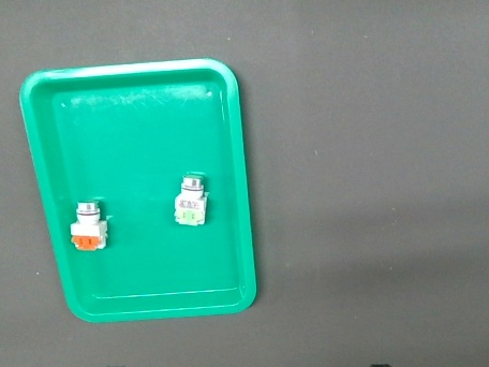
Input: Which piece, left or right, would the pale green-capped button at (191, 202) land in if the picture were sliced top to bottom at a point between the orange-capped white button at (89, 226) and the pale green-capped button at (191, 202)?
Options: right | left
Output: right
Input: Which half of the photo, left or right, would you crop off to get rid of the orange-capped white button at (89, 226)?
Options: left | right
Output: left
